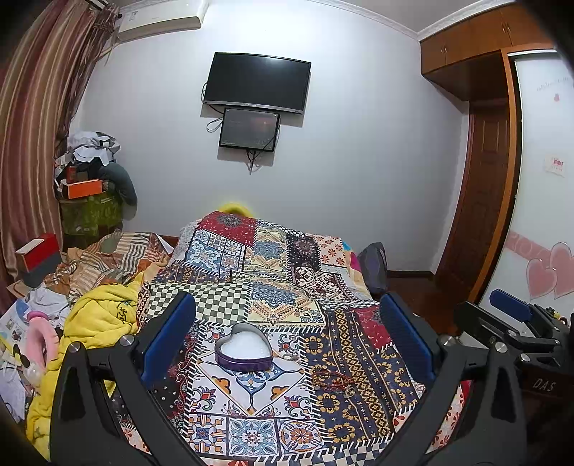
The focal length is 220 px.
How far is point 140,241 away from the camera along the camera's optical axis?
973 mm

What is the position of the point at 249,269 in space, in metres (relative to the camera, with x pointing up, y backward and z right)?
(-0.137, -0.765, -0.136)

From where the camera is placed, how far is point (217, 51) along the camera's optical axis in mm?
1212

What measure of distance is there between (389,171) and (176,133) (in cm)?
173.3

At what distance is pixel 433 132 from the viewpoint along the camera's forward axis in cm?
158.2

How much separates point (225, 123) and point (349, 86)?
995mm

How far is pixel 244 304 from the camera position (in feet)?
1.526

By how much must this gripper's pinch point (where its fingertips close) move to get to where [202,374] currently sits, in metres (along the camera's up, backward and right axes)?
(-0.197, -0.149, -0.138)

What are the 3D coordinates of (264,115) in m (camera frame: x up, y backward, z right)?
(0.800, -1.373, -0.161)

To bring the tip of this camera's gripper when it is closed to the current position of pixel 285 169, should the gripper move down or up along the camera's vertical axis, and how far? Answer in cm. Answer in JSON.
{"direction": "up", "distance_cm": 49.1}

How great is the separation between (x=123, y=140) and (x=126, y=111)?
253 mm

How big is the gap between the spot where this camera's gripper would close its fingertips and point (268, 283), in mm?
479

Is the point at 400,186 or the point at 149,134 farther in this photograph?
the point at 400,186

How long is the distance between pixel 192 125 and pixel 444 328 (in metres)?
2.527

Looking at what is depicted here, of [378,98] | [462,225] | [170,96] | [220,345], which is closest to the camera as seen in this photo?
[220,345]

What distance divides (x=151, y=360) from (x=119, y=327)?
0.519 m

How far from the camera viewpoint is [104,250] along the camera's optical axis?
846 millimetres

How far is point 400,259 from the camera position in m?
1.979

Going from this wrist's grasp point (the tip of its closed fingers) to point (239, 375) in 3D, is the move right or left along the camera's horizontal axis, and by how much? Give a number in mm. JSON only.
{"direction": "left", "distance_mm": 79}

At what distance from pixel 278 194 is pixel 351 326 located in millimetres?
1305

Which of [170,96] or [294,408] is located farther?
[170,96]

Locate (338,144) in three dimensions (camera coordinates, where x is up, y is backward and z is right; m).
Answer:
(0.659, -1.559, 0.382)

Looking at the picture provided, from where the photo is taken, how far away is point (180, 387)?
0.831 ft

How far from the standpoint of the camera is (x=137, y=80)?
3.856 feet

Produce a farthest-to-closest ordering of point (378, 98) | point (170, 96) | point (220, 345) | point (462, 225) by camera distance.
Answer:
point (462, 225) > point (378, 98) > point (170, 96) > point (220, 345)

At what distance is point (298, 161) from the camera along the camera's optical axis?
5.172ft

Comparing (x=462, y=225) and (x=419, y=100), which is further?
(x=462, y=225)
